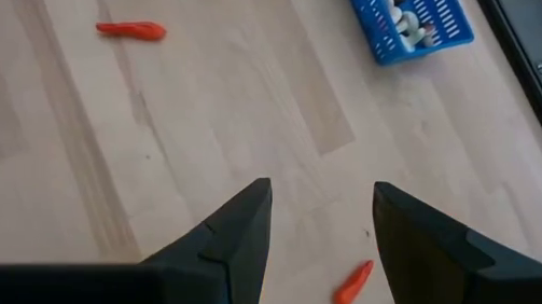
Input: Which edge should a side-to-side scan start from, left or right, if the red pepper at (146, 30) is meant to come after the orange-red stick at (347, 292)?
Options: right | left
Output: right
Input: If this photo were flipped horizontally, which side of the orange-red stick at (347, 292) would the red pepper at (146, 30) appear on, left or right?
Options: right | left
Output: right
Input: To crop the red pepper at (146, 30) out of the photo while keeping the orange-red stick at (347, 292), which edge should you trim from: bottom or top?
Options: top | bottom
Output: top
